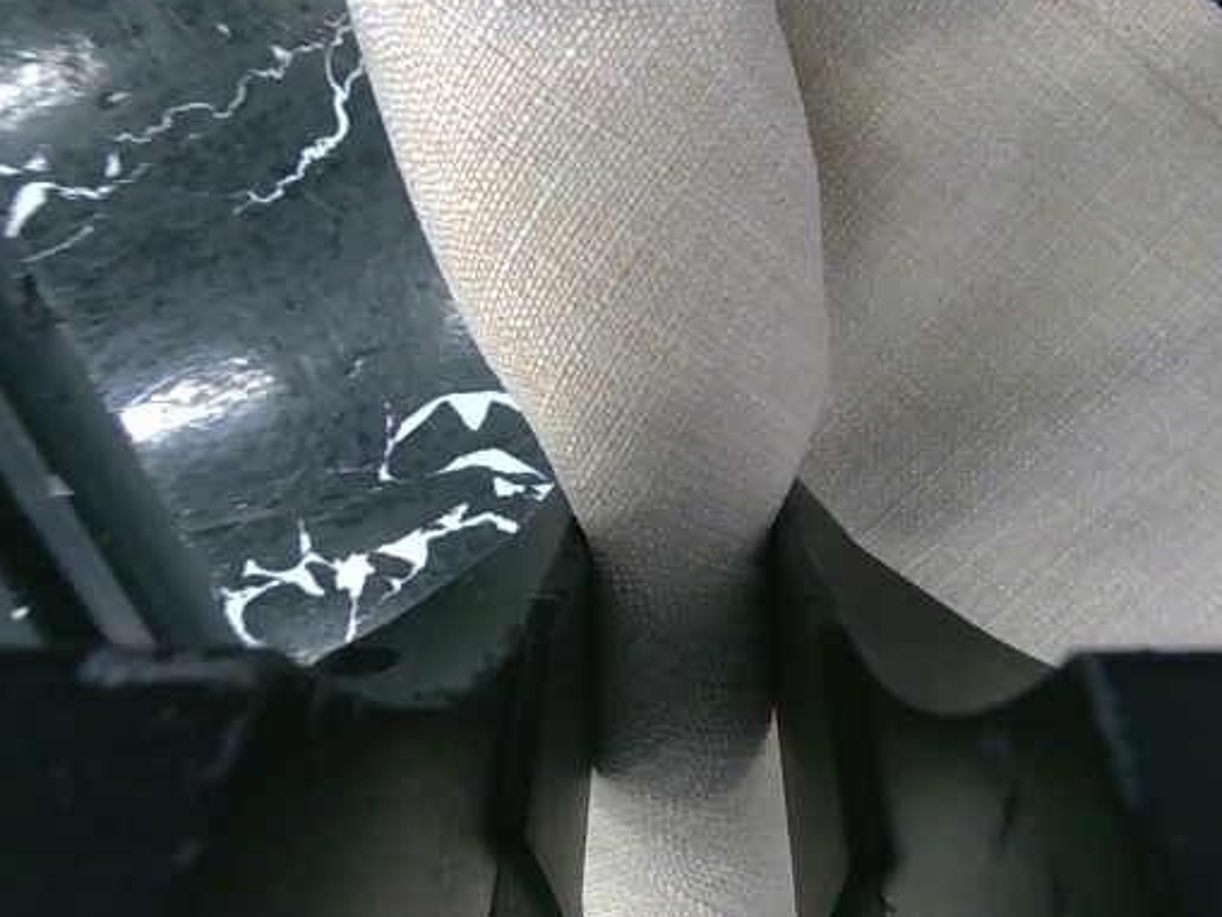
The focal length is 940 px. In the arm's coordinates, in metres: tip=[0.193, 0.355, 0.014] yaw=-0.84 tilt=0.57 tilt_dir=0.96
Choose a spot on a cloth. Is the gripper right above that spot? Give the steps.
Cloth: at (906, 200)
Spot straight below the gripper: (687, 488)
Gap right in the picture ≈ 0.031 m
Gap up in the picture ≈ 0.046 m
Picture right, in the arm's axes = (cos(yaw), sin(yaw)) = (cos(-0.84), sin(-0.84)) = (0.667, -0.745)
Picture up, in the arm's axes = (-sin(yaw), cos(yaw)) = (0.745, 0.667)
Move = gap right * picture right + gap up * picture up = 0.031 * (0.667, -0.745) + 0.046 * (0.745, 0.667) = (0.055, 0.008) m
Goal = tip + move = (0.193, 0.355) + (0.055, 0.008) = (0.248, 0.363) m
Distance to move = sqrt(0.055^2 + 0.008^2) = 0.056 m
Lined up (within 0.02 m)? 0.056 >= 0.02, so no
